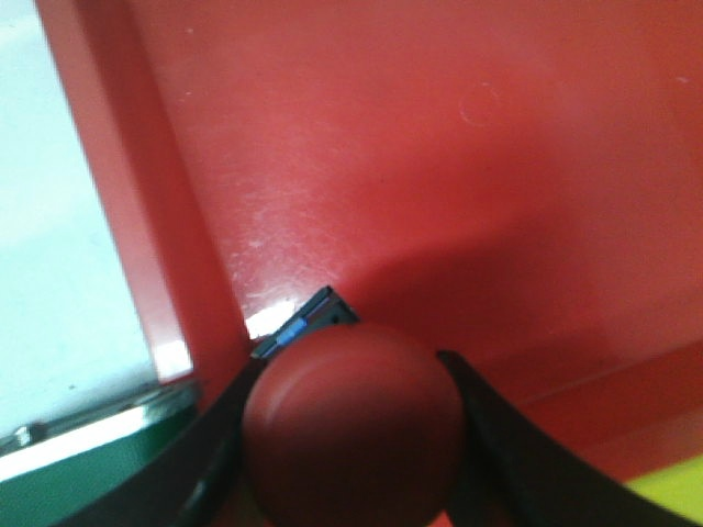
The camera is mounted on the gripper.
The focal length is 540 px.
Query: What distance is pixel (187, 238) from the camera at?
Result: 19.4 cm
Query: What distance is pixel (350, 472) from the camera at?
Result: 8.3 cm
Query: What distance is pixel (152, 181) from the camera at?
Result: 18.8 cm
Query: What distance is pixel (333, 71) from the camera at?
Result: 21.4 cm
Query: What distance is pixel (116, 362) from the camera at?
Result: 20.6 cm
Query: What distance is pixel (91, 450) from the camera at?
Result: 13.4 cm
